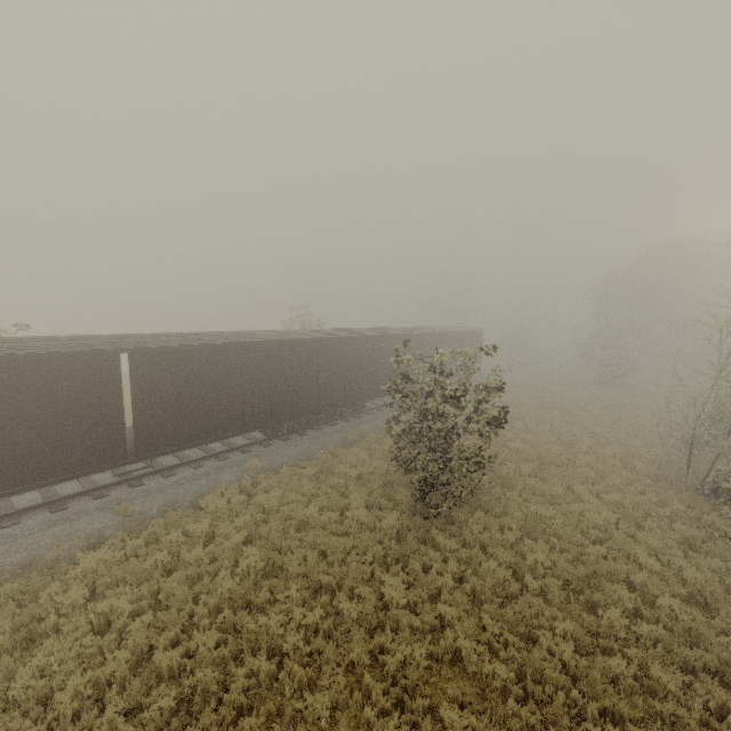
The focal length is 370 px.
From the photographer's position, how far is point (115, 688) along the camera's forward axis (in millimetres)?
6531

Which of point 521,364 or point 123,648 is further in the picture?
point 521,364

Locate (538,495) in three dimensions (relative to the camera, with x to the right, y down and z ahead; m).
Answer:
(6.38, 4.78, 13.48)

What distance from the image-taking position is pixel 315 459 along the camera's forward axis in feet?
52.4

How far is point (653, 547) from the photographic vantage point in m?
10.4

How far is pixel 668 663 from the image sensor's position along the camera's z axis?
22.1 ft

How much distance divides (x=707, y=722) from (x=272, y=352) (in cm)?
1474

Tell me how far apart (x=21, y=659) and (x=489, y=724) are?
832 centimetres

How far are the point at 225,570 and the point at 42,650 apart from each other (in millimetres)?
3507

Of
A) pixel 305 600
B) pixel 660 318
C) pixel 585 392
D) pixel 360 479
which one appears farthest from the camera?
pixel 660 318

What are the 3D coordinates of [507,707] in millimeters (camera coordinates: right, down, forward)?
(2418, 5817, 6215)

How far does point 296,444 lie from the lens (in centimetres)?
1684

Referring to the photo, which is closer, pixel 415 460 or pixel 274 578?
pixel 274 578

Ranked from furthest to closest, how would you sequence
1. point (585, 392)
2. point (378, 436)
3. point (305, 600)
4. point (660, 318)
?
point (660, 318) → point (585, 392) → point (378, 436) → point (305, 600)

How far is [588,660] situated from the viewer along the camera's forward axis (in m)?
6.90

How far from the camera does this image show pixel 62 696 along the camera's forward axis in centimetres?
574

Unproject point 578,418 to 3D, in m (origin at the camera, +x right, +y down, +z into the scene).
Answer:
(13.50, 3.36, 23.16)

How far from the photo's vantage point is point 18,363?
30.6 feet

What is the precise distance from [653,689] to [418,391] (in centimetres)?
785

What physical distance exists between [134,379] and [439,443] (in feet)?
31.9

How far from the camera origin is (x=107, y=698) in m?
6.18

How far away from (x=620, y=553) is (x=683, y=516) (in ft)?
12.0

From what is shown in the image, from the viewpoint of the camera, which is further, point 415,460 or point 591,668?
point 415,460
